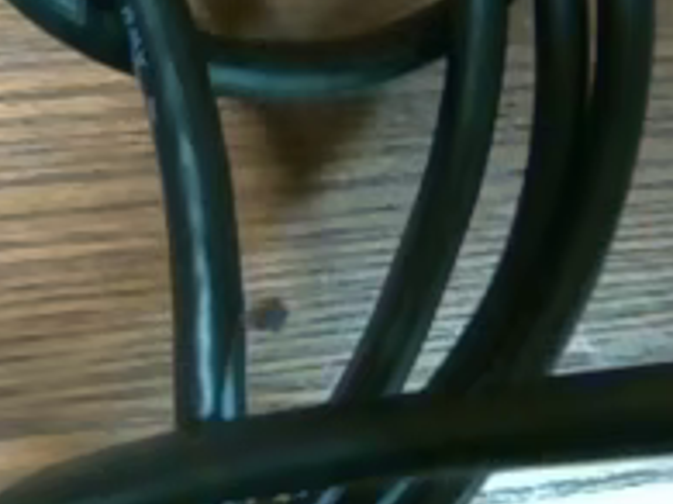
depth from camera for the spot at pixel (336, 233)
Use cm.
Its depth is about 13.1cm.
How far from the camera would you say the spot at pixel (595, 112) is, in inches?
Looks like 4.4in.
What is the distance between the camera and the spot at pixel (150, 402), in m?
The camera is 0.129m from the spot at pixel (150, 402).
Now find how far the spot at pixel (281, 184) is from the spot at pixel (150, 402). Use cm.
Roughly 2.9cm.
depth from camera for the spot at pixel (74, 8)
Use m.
That's 0.089m.
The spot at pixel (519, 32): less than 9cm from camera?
No
